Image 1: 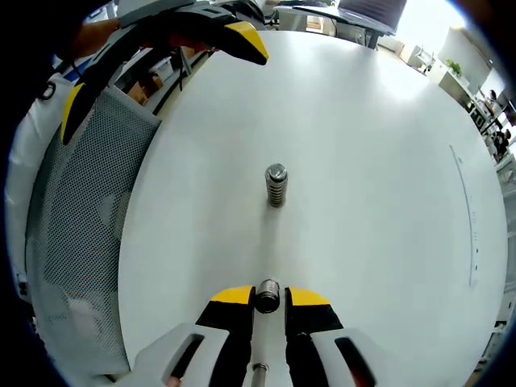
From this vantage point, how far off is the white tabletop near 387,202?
0.160 m
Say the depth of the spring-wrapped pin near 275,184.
0.114 m
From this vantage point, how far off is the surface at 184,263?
0.151 m
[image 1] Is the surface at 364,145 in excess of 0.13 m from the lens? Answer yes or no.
Yes
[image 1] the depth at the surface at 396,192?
0.163 m
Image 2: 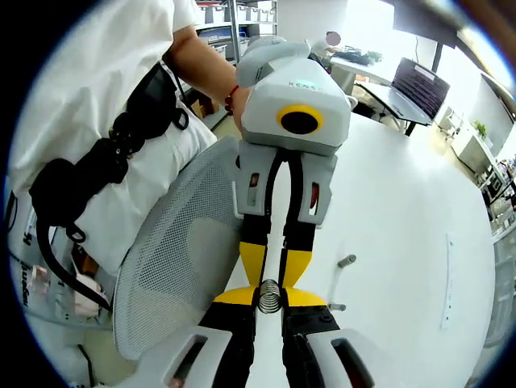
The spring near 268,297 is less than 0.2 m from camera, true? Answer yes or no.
Yes
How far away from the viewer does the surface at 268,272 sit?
0.298 m
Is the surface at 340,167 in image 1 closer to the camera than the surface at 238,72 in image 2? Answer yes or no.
No
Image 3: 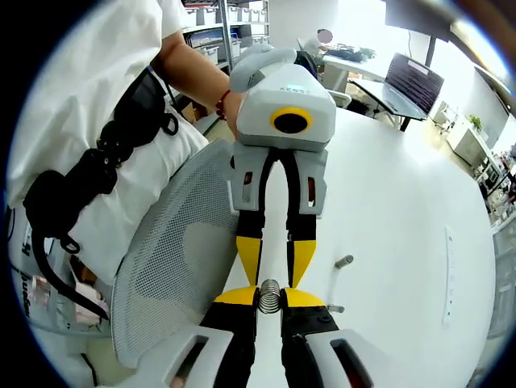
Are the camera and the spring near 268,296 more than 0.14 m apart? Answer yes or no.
No
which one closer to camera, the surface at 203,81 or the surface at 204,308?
The surface at 203,81
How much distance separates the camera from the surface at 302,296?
0.096 m
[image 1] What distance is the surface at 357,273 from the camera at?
0.141 m
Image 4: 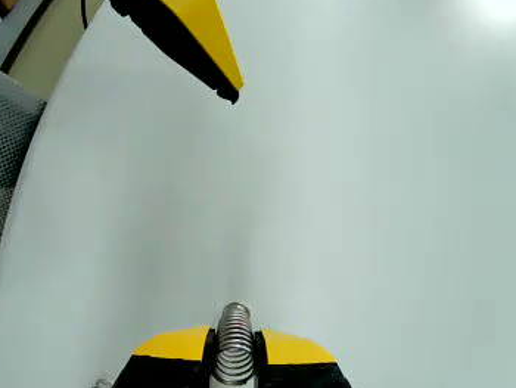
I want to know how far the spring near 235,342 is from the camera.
0.099 m
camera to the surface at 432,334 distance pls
0.188 m
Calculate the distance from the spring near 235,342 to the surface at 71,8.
1.567 m
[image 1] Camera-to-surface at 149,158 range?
0.191 m
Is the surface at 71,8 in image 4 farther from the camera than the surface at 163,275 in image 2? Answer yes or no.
Yes
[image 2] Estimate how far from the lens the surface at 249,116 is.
0.098 m
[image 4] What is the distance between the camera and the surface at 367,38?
0.247 m
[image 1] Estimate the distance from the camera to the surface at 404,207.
0.157 m
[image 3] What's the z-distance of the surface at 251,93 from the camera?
0.090 m
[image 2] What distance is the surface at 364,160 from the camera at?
0.427 m
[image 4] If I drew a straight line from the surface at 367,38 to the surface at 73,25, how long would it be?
1.324 m
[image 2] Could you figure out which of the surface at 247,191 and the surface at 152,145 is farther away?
The surface at 152,145
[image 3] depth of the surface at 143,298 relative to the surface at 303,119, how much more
0.076 m
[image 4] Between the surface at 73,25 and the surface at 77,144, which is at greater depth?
The surface at 73,25
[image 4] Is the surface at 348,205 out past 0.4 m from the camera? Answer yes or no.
No
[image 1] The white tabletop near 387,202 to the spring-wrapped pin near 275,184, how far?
0.140 m
